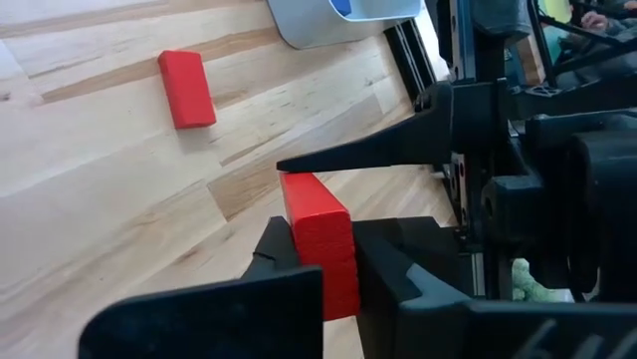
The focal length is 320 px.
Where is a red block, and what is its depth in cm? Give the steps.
Location: (180, 63)
Opposite edges: (177, 51), (196, 126)
Size in the image = √((196 − 177)² + (126 − 51)²) = 77 px
Actual size ≈ 6.2 cm
Distance from the camera = focal length × actual size ÷ size in the image = 320 × 6.2 ÷ 77 = 25.8 cm
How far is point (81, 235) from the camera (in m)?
0.209
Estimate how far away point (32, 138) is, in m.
0.199
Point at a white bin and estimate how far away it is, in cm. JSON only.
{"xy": [313, 25], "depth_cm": 32.0}
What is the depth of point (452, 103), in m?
0.151
